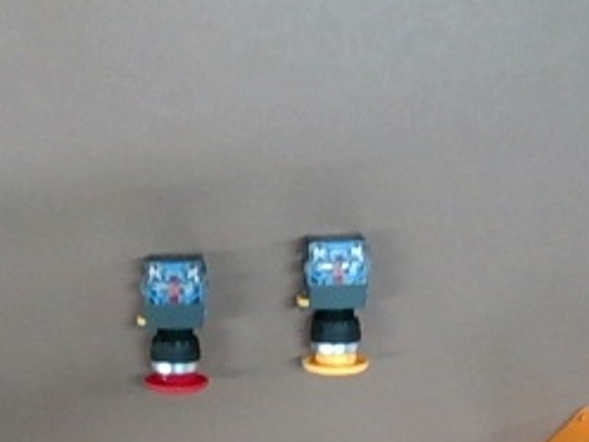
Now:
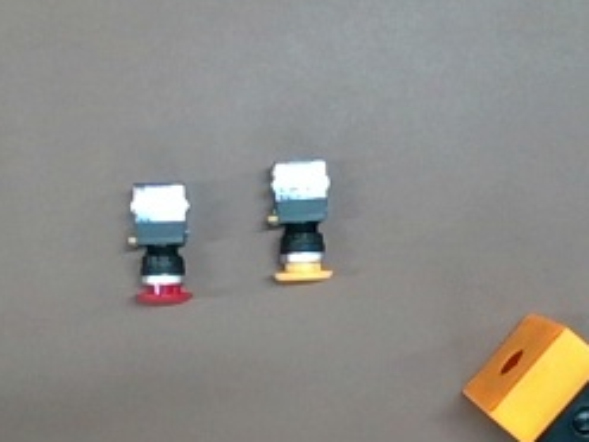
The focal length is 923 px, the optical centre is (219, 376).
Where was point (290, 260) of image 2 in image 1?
[322, 351]
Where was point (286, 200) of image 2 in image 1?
[320, 286]
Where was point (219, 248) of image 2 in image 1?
[239, 325]
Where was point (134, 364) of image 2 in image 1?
out of view
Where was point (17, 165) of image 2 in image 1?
[8, 224]
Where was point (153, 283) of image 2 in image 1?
[164, 370]
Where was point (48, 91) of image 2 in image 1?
[44, 141]
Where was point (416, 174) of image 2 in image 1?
[469, 250]
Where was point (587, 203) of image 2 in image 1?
out of view
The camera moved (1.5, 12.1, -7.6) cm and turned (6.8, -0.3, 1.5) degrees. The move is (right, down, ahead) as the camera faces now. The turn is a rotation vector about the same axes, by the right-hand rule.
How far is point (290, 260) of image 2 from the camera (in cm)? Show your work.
Same point in image 1: (322, 351)
Lens distortion: small
With the camera's turn undone = (322, 351) rotated by (-6.8, 0.3, -1.5) degrees = (328, 458)
Parallax in y = 458 - 260 = 198 px
Pixels from centre = 458 - 376 = 82 px
Depth = (focal length · move down - pixels from centre · move ahead) / parallax = (923 · 12.1 - 82 · (-7.6)) / 198 = (11168.3 - (-623.2)) / 198 = 11791.5 / 198 = 59.6 cm
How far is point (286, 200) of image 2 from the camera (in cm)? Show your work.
Same point in image 1: (320, 286)
Lens distortion: small
With the camera's turn undone = (320, 286) rotated by (-6.8, 0.3, -1.5) degrees = (323, 393)
Parallax in y = 393 - 200 = 193 px
Pixels from centre = 393 - 376 = 17 px
Depth = (focal length · move down - pixels from centre · move ahead) / parallax = (923 · 12.1 - 17 · (-7.6)) / 193 = (11168.3 - (-129.2)) / 193 = 11297.5 / 193 = 58.5 cm
